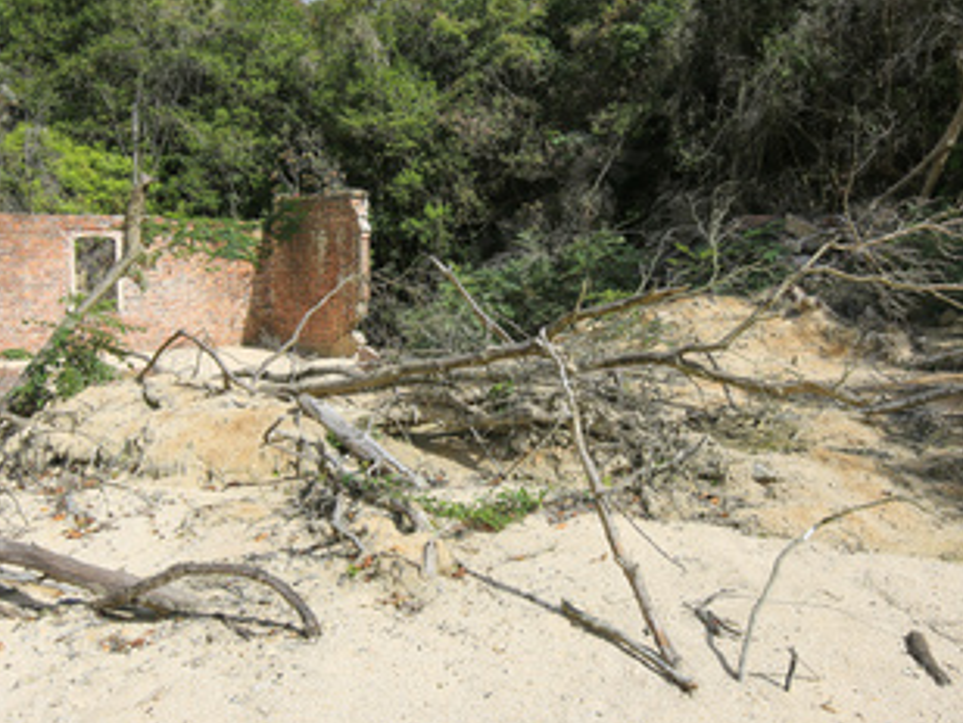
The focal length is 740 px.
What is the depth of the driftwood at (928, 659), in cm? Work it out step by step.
Edge pixels: (909, 630), (943, 686)
Actual span ~ 23.7 cm
Span in the image = sqrt((943 - 909)**2 + (686 - 630)**2) = 66 px
Distance = focal length * actual span / span in the image = 740 * 23.7 / 66 = 265.7 cm
